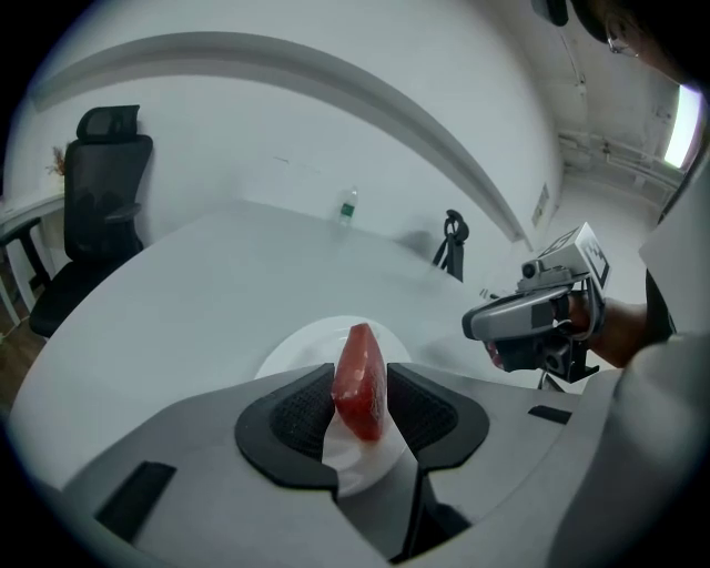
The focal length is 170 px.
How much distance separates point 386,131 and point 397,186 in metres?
0.32

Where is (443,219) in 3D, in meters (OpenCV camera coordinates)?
(0.638, -0.492, 1.148)

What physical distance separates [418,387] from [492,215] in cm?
191.7

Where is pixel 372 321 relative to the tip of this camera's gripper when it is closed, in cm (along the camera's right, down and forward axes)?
(0.9, -0.7, 9.6)

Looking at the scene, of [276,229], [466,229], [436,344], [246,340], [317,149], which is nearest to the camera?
[246,340]

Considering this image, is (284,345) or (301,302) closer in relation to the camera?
(284,345)

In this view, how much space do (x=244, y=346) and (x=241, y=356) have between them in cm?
1.1

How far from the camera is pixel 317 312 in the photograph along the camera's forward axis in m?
0.20

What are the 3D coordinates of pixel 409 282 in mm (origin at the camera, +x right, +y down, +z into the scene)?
(137, -4, 439)

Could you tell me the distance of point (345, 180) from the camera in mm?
803

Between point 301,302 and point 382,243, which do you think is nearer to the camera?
point 301,302

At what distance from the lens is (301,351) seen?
0.14m

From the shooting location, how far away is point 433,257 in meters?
1.32

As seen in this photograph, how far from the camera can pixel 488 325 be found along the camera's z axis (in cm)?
11.5

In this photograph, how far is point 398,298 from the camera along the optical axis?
0.32m

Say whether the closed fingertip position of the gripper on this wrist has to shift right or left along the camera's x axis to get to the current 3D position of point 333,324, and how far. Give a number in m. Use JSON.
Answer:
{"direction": "left", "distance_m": 0.036}

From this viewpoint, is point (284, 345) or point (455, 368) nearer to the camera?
point (284, 345)

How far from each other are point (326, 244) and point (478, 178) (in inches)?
51.99

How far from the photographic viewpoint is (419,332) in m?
0.24

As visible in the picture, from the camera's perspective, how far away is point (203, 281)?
0.541ft

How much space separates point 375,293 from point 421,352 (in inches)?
5.33

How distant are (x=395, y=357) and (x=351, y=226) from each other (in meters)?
0.86

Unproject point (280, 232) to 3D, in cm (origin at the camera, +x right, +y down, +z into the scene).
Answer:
(-21.4, -14.0, 42.1)

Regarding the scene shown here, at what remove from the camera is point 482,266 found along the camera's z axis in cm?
168.7

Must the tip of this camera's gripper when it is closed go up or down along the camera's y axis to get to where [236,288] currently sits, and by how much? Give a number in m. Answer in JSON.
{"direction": "up", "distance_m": 0.047}

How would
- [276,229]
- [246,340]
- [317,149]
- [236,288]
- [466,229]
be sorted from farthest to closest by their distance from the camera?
[466,229], [317,149], [276,229], [236,288], [246,340]

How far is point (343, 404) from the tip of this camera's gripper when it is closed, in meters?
0.04
